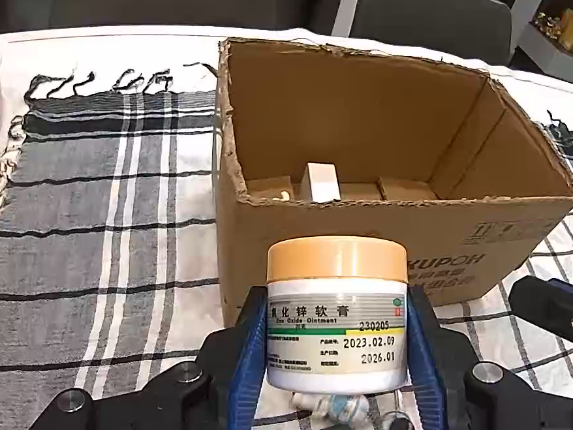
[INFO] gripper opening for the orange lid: 0.4 inches.
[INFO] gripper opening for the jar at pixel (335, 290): 1.4 inches.
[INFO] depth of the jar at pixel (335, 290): 3.7 inches.
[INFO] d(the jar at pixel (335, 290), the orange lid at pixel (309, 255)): 0.4 inches.
